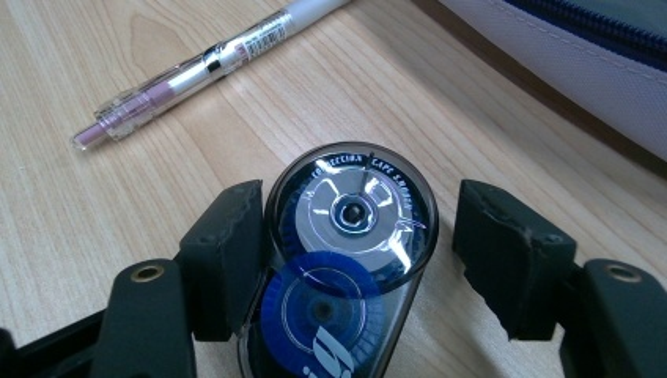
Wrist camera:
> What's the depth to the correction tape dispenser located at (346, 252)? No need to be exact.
82 millimetres
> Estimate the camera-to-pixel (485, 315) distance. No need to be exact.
98 millimetres
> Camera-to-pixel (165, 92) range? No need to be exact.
128 millimetres
